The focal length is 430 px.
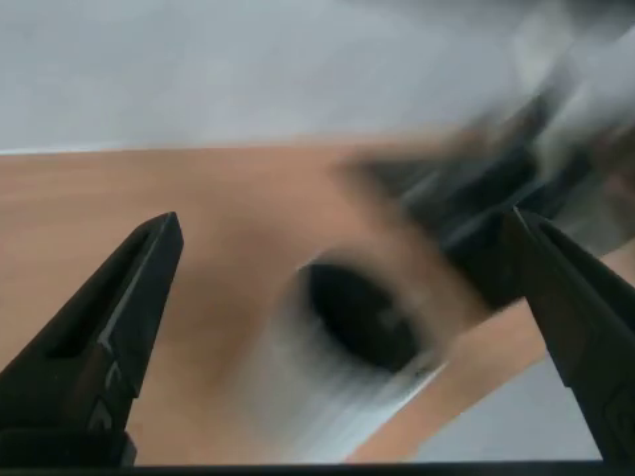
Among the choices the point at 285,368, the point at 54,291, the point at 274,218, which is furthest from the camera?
the point at 274,218

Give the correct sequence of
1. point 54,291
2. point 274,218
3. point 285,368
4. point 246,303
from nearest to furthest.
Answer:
point 285,368
point 54,291
point 246,303
point 274,218

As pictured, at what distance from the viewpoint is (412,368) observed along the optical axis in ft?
1.10

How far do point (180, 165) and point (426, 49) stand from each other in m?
0.52

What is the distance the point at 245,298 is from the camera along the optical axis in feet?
1.81

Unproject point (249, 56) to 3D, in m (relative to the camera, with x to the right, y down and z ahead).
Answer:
(-0.099, -0.262, 0.623)

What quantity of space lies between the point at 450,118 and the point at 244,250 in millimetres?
765

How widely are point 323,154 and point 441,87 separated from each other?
33.2 cm

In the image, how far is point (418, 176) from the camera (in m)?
1.01

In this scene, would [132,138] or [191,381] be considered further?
[132,138]

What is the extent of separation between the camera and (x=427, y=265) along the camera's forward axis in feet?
2.62

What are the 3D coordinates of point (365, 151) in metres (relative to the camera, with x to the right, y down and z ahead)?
(0.106, -0.194, 0.975)

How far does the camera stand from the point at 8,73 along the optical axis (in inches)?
18.34

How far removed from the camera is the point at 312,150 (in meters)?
0.88

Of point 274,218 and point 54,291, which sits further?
point 274,218

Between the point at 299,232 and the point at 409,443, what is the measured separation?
33.9 cm

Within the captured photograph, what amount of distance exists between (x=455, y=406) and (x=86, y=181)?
0.58 meters

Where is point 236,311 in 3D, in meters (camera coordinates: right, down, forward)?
(-0.102, 0.091, 0.531)

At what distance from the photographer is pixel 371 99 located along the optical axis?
0.87 meters

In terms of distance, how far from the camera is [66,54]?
1.588 ft

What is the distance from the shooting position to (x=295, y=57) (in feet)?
2.21

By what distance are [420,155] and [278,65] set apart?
0.52m

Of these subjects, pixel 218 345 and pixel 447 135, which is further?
pixel 447 135
